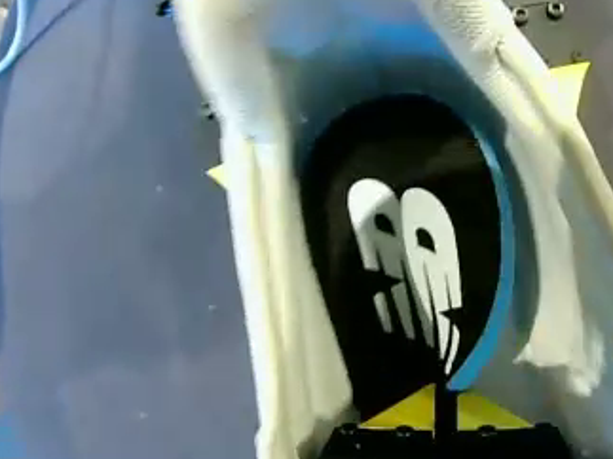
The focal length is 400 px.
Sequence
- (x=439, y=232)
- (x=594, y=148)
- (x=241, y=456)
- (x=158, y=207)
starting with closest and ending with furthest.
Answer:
(x=439, y=232), (x=594, y=148), (x=241, y=456), (x=158, y=207)

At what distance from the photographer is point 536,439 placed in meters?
0.070

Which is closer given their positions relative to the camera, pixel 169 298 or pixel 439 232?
pixel 439 232

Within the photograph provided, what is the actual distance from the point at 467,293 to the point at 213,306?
118 mm

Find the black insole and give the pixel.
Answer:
[405, 251]

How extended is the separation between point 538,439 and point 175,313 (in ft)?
0.539

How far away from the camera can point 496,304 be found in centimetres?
9.7

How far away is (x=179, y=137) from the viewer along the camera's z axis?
0.635 feet

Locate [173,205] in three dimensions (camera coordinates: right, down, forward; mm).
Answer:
(-67, -12, 191)

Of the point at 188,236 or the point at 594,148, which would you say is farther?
the point at 188,236

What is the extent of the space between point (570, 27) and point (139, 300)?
0.800ft

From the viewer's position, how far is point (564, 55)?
8.9 centimetres

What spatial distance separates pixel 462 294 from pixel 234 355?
11.2 cm

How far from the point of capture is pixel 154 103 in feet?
0.667

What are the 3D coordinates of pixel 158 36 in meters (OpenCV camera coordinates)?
(-0.098, -0.110, 0.210)

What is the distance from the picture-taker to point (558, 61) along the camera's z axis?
0.294 feet

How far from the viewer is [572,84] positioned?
9.2 cm

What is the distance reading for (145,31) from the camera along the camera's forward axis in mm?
216
